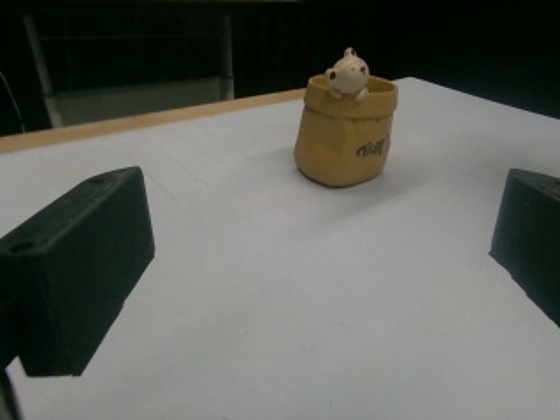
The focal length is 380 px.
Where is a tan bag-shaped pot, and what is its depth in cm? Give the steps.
Location: (344, 137)
Endpoints: (335, 187), (350, 97)
Apparent size = √((350 − 335)² + (187 − 97)²) = 91 px
Real size ≈ 7.2 cm
Depth = focal length × real size ÷ apparent size = 380 × 7.2 ÷ 91 = 30.1 cm
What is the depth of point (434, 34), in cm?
139.5
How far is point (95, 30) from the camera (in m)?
1.449
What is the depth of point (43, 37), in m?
1.345
